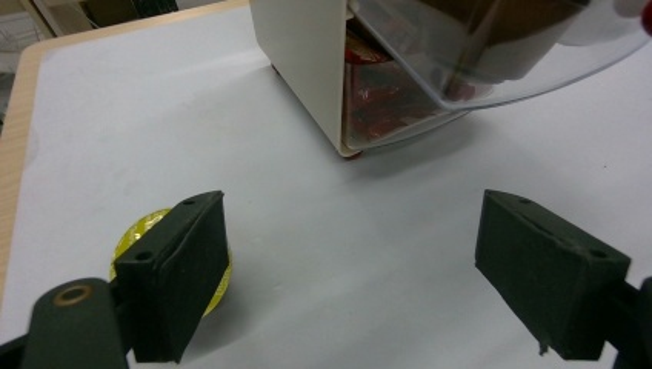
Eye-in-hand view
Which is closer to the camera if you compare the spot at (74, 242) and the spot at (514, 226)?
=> the spot at (514, 226)
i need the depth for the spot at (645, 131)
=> around 24.0 cm
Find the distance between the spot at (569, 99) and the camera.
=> around 26.6 cm
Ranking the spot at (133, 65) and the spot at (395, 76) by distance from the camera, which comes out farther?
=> the spot at (133, 65)
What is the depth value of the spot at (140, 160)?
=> around 23.5 cm
